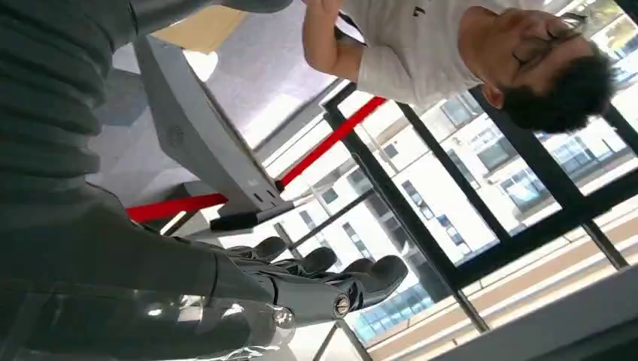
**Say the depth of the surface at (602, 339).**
236.2 cm

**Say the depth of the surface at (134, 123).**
192.5 cm

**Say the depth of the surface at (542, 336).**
248.5 cm

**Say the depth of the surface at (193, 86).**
149.2 cm

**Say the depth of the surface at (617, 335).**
233.2 cm

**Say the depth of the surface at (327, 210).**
400.7 cm

